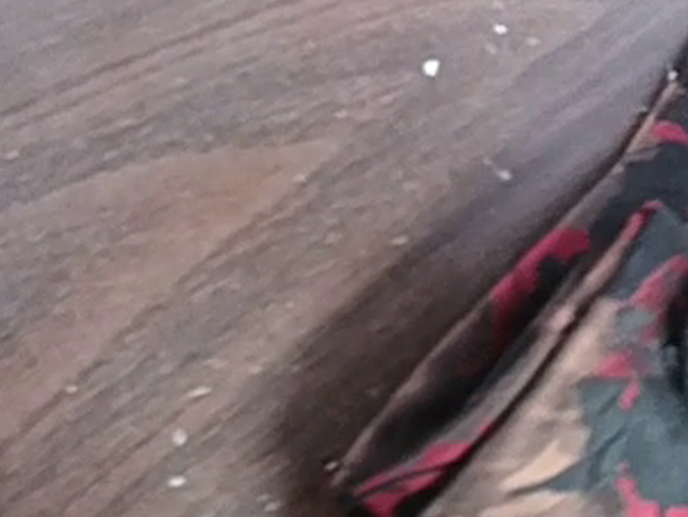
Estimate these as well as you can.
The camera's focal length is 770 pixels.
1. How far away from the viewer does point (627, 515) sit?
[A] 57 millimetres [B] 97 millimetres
B
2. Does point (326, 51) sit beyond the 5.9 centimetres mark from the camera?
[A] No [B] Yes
B
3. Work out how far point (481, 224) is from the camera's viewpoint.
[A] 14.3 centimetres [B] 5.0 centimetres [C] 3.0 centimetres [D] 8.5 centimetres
A
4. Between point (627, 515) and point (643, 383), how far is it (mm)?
19 millimetres
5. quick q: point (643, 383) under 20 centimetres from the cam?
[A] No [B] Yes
B
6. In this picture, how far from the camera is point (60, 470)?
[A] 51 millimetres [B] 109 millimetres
B
